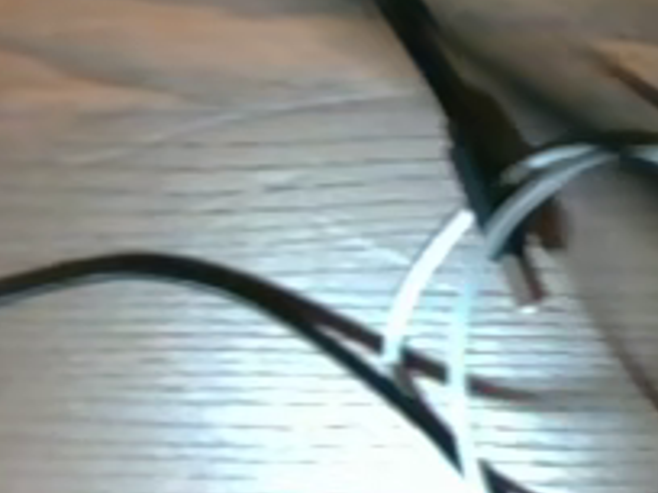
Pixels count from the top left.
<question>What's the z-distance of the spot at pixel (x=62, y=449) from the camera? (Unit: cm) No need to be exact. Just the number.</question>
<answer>29</answer>
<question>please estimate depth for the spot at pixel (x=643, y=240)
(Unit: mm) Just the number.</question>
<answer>236</answer>
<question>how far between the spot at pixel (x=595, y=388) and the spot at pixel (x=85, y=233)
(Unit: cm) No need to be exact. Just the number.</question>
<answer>13</answer>
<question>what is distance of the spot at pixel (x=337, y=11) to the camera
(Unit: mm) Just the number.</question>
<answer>237</answer>
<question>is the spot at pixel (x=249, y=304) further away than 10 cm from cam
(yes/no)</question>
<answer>yes</answer>
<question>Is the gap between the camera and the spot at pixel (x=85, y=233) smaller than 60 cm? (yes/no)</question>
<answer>yes</answer>
